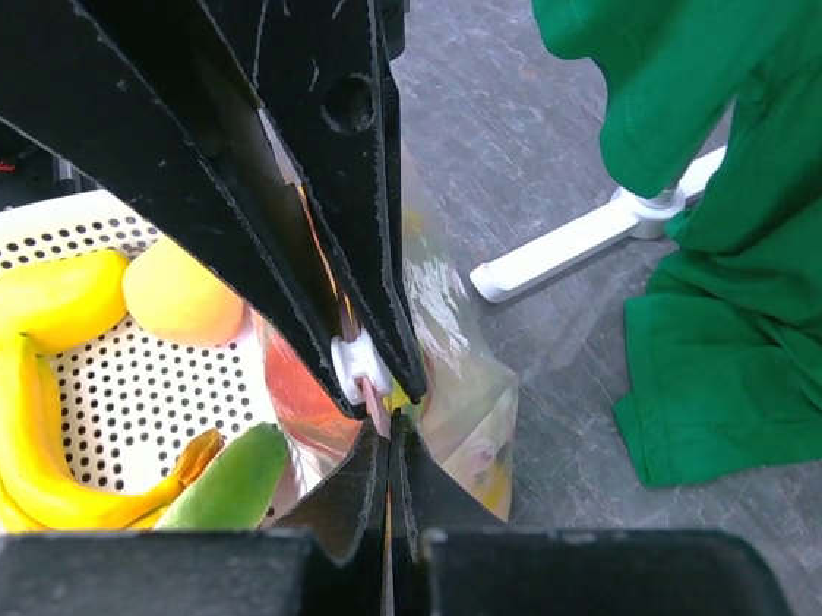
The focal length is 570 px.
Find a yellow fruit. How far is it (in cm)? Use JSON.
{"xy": [60, 303], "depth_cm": 39.6}
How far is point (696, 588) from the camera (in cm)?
3.2
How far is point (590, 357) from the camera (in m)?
0.459
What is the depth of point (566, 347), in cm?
46.1
